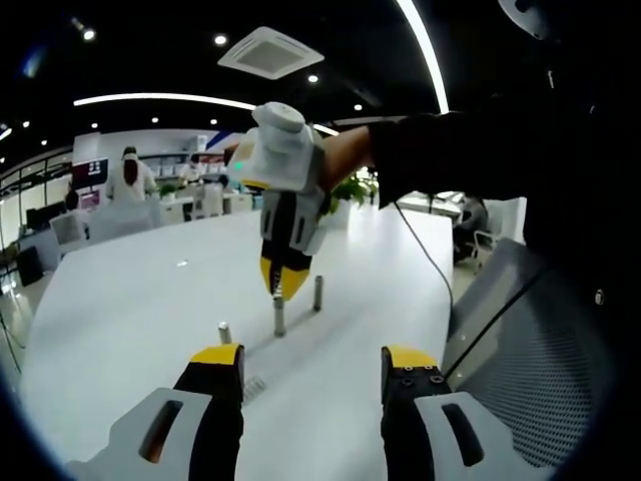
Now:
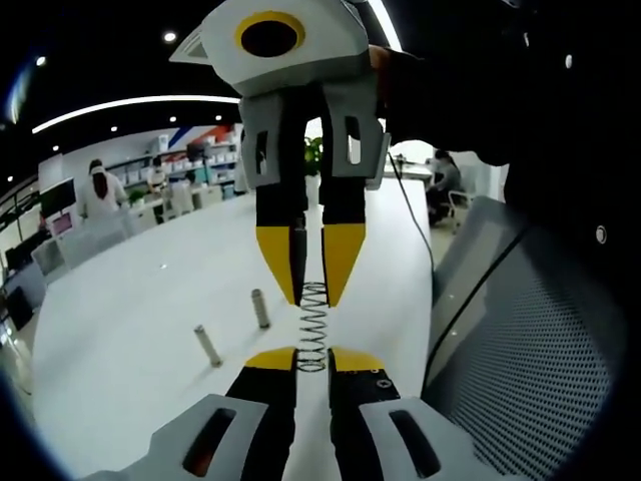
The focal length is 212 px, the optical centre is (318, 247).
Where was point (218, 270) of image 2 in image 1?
[242, 275]
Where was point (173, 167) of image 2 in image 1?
[208, 169]
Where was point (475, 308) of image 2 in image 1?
[485, 345]
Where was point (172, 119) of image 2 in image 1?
[213, 122]
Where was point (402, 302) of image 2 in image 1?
[417, 332]
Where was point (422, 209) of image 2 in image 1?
[446, 247]
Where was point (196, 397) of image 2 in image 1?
hidden
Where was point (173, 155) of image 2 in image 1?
[210, 157]
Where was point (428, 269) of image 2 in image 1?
[446, 305]
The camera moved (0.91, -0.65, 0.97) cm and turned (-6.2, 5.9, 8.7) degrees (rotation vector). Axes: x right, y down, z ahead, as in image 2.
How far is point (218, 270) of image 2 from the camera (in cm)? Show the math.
Match in image 1: (242, 275)
Lens distortion: too large to triangulate
Depth ≈ 41.7 cm
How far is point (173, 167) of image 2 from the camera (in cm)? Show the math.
Match in image 1: (208, 169)
Lens distortion: too large to triangulate
Depth ≈ 340.2 cm
